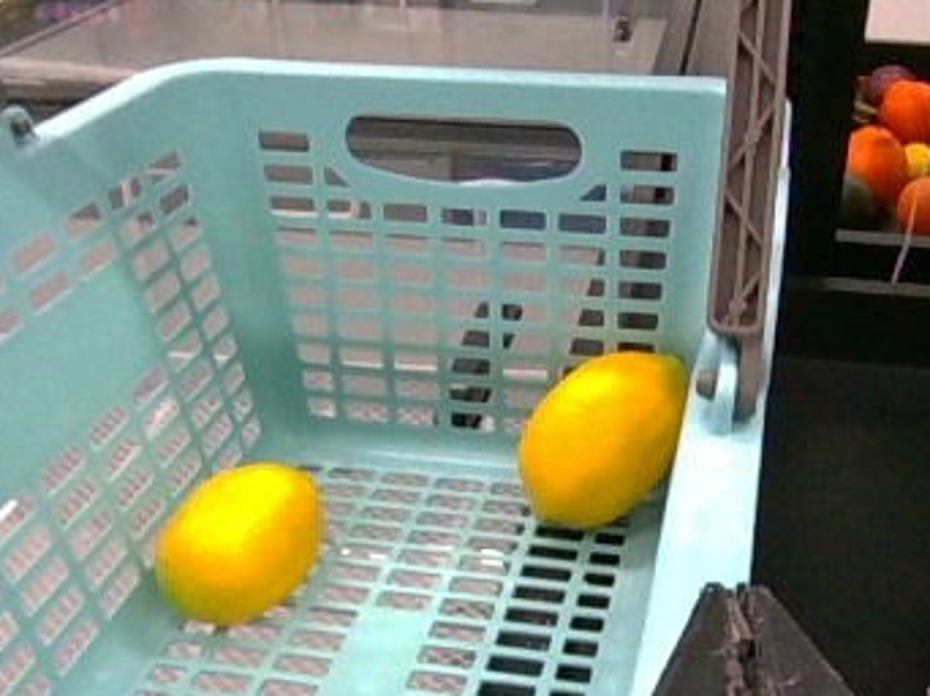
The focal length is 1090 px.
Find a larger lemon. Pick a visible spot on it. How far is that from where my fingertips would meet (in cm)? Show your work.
Where the fingertips would meet: pixel (727, 621), depth ≈ 10.2 cm
Larger lemon: pixel (599, 436), depth ≈ 44.8 cm
Ahead = object depth - fingertip depth = 44.8 - 10.2 = 34.6 cm
Right of the fingertips ≈ -2.2 cm
Down from the fingertips ≈ -0.4 cm
Total distance = sqrt(ahead^2 + right^2 + down^2) = sqrt(34.6^2 + (-2.2)^2 + (-0.4)^2) = 34.7 cm
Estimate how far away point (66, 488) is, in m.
0.398
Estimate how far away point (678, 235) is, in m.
0.468
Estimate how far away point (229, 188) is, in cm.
48.3
